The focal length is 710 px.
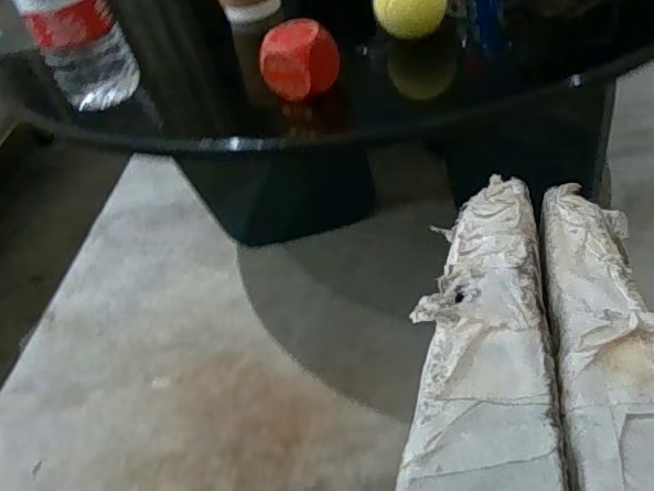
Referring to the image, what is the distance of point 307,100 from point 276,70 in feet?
0.121

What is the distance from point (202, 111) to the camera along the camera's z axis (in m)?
0.659

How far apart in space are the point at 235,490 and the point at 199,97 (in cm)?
46.3

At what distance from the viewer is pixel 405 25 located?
0.645 meters

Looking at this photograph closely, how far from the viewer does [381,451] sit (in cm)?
84.9

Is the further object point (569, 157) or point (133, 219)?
point (133, 219)

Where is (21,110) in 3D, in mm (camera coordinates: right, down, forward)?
(-282, -127, 741)

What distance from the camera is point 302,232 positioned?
1.171m

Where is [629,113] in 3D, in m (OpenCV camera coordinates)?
(0.546, -0.243, 1.214)

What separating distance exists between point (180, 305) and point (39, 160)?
0.630 meters

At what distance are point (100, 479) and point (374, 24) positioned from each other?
2.100 feet

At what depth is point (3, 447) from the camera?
3.359ft

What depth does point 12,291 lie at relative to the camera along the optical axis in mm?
1273

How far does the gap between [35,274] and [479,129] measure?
95.2 centimetres

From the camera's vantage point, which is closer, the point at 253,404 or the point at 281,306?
the point at 253,404

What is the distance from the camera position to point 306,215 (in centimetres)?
114.7

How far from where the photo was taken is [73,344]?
1.137 meters

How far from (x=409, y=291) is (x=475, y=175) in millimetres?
193

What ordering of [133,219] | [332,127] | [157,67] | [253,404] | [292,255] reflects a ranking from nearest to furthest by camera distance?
[332,127] < [157,67] < [253,404] < [292,255] < [133,219]

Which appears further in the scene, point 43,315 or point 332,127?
point 43,315

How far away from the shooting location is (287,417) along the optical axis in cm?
92.7

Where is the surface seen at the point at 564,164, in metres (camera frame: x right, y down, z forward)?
(0.286, -0.098, 0.827)

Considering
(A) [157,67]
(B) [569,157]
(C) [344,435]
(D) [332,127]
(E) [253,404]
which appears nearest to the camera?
(D) [332,127]
